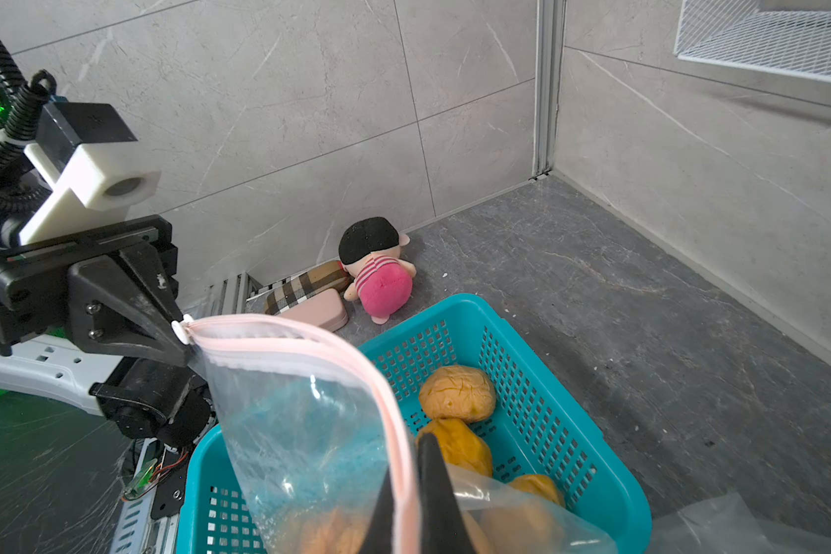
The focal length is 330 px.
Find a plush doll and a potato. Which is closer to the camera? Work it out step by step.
Plush doll: pixel (368, 247), depth ≈ 57.4 cm
Potato: pixel (458, 394), depth ≈ 37.5 cm
Compare the depths: 37.5 < 57.4
Closer to the camera: potato
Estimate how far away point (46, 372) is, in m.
0.35
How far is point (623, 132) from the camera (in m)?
0.57
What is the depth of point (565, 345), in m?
0.45
